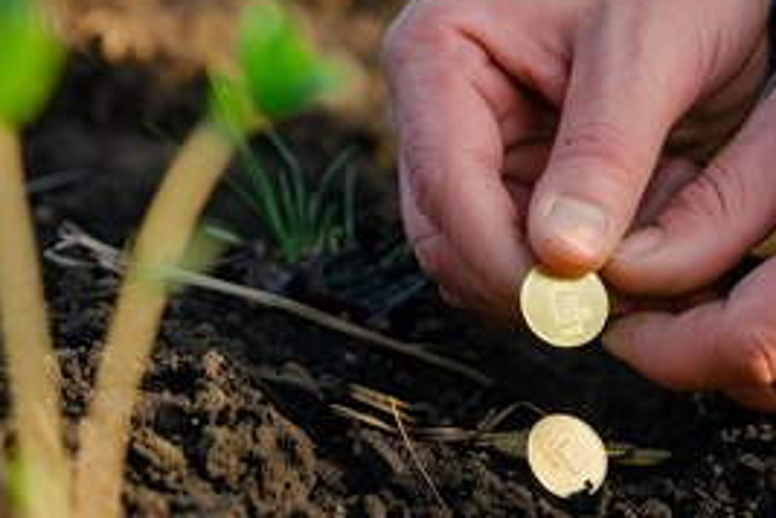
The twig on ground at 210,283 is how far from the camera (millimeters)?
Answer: Maybe 669 mm.
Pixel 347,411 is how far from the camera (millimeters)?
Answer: Maybe 650 mm.
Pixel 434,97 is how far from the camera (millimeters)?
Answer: Maybe 658 mm.
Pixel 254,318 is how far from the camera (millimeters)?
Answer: Maybe 700 mm.
